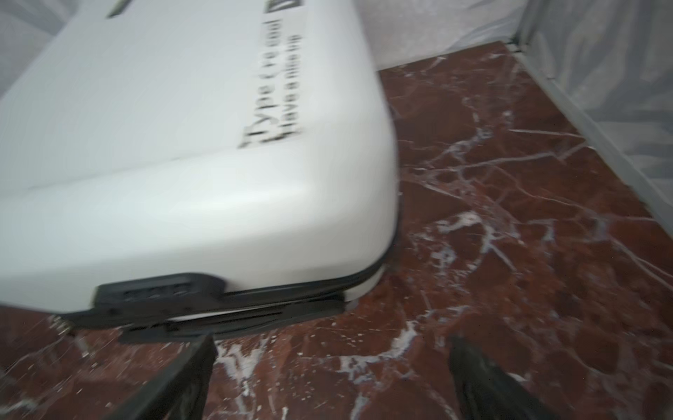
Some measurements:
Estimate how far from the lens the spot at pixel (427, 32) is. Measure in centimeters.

46.2 centimeters

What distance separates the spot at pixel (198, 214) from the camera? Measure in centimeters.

11.2 centimeters

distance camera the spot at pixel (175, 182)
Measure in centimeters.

11.2 centimeters

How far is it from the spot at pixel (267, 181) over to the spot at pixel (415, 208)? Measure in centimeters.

25.0 centimeters

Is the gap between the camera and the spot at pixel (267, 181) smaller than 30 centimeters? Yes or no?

Yes

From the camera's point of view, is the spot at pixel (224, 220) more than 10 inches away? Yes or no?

No

